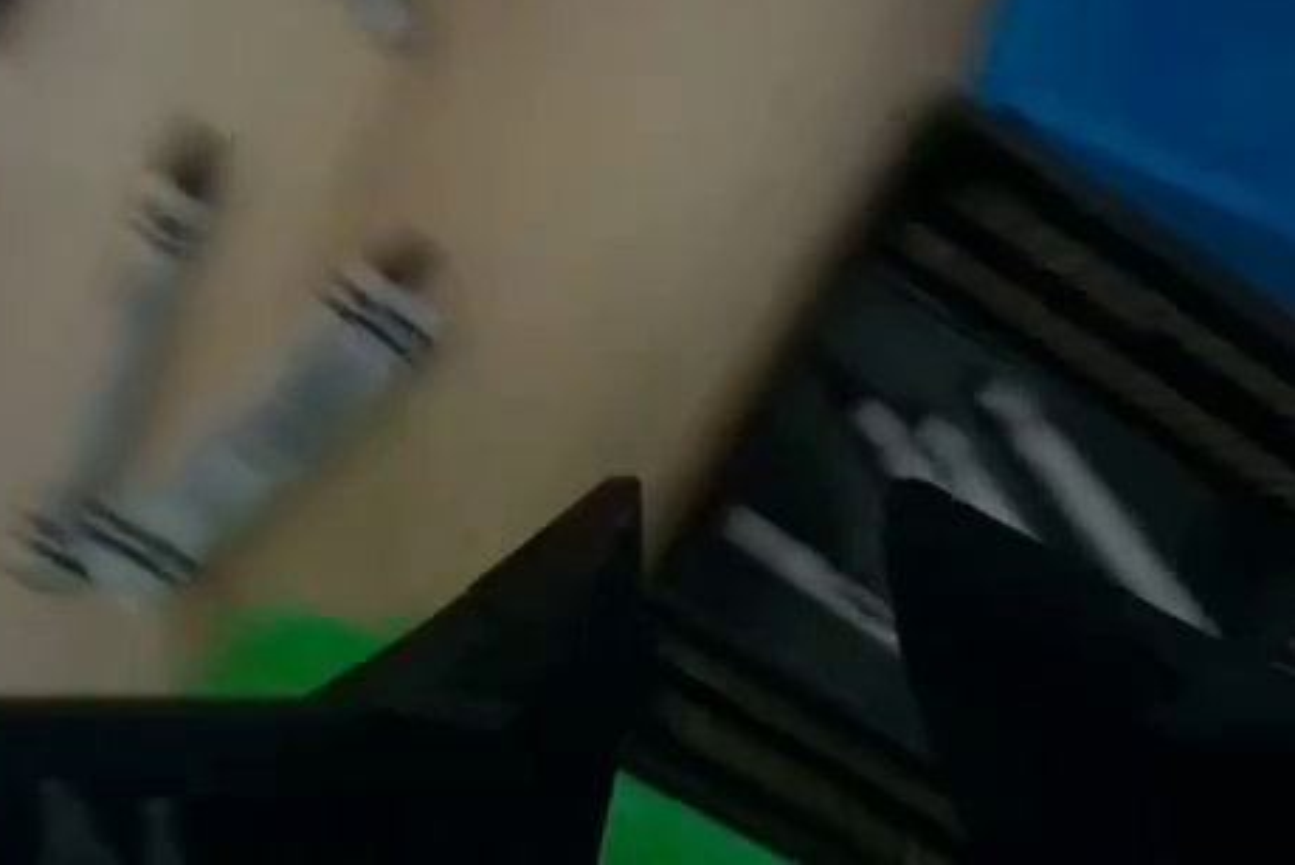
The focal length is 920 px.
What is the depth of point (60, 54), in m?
0.175
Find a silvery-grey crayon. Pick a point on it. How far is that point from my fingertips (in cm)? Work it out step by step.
Where the fingertips would meet: at (772, 526), depth ~ 11.0 cm
Silvery-grey crayon: at (159, 531), depth ~ 17.5 cm
Forward = object depth - fingertip depth = 17.5 - 11.0 = 6.5 cm
Right of the fingertips ~ -11.3 cm
Down from the fingertips ~ 1.3 cm
Total distance = sqrt(forward**2 + right**2 + down**2) = sqrt(6.5**2 + (-11.3)**2 + 1.3**2) = 13.1 cm
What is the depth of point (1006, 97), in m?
0.138
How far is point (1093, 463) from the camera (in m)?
0.195
